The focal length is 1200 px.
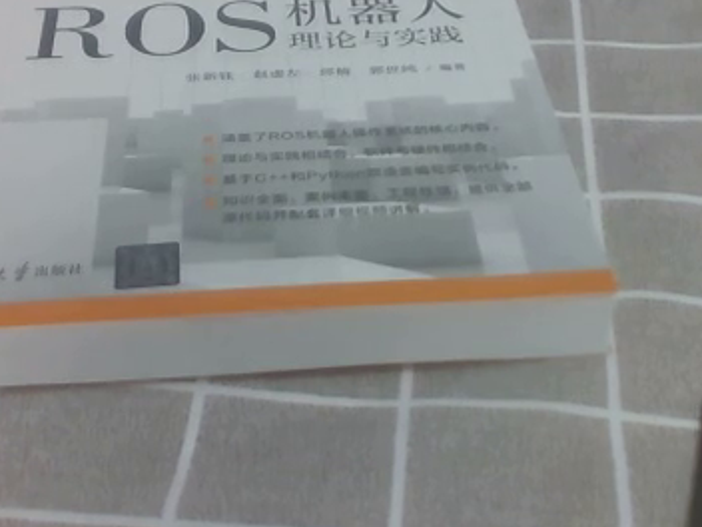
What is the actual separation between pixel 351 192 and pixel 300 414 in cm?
5.9

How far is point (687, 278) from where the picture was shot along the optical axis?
1.028 ft

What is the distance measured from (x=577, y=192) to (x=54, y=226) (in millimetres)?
129

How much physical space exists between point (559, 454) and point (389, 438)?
3.8 centimetres

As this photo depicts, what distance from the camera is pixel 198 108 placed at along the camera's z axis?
0.326 metres

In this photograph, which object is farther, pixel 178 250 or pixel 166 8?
pixel 166 8

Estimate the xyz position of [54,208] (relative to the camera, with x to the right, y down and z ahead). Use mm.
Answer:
(-73, -14, 296)

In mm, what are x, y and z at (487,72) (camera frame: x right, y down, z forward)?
(38, -54, 340)

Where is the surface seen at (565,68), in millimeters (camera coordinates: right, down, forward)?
(68, -61, 382)

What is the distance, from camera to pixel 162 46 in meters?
0.348

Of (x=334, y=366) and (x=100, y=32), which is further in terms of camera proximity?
(x=100, y=32)

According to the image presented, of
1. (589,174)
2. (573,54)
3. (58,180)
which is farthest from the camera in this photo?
(573,54)

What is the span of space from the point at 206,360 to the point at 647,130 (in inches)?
6.17

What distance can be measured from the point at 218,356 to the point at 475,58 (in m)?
0.123

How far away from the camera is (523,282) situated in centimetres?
28.0

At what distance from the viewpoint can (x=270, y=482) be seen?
265 mm

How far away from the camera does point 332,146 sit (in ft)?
1.031

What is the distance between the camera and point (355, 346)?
283 millimetres

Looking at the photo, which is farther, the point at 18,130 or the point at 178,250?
the point at 18,130

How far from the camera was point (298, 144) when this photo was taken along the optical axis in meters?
0.315

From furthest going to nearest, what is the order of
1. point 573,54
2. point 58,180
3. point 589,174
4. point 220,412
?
point 573,54
point 589,174
point 58,180
point 220,412

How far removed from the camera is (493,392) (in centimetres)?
28.4

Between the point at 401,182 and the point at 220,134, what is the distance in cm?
5.1
